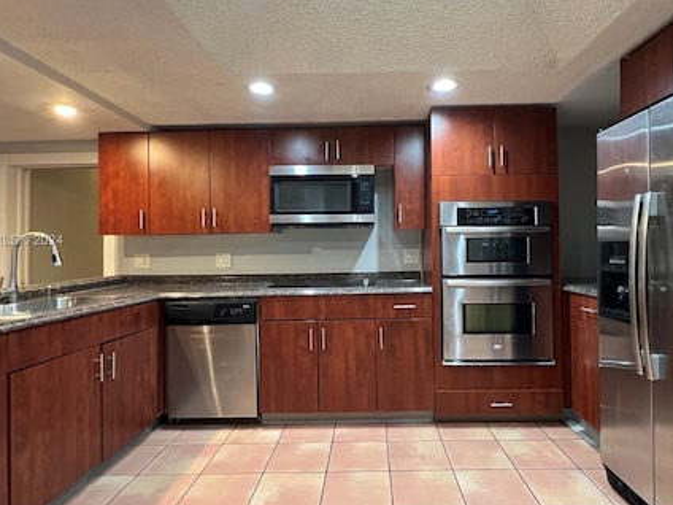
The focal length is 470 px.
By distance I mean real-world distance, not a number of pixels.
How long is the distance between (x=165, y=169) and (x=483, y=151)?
7.28 ft

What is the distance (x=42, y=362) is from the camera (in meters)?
2.06

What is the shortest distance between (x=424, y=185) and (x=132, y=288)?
227 cm

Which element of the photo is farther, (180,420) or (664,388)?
(180,420)

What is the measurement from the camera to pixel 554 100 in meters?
2.83

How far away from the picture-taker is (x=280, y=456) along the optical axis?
2.68m

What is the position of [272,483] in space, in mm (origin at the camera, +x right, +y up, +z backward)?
(-305, -1124, -2363)

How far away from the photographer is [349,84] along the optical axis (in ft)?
8.27

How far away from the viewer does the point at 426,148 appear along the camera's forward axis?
10.8ft

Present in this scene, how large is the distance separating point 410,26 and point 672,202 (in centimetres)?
121

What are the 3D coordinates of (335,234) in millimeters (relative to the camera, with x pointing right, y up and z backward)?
(5, 145, -3729)

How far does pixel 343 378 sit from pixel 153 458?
1170 millimetres

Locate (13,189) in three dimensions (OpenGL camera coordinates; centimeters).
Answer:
(-266, 52, -411)

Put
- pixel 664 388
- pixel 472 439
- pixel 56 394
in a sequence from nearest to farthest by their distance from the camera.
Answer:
pixel 664 388 < pixel 56 394 < pixel 472 439

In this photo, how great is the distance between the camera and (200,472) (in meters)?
2.53

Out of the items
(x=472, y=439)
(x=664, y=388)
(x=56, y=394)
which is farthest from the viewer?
(x=472, y=439)

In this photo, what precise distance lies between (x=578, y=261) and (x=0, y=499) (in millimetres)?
3703

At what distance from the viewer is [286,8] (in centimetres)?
182

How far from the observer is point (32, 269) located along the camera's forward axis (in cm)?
456

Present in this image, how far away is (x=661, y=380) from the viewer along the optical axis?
170 centimetres

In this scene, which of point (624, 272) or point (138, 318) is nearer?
point (624, 272)

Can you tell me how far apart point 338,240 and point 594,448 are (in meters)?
2.18
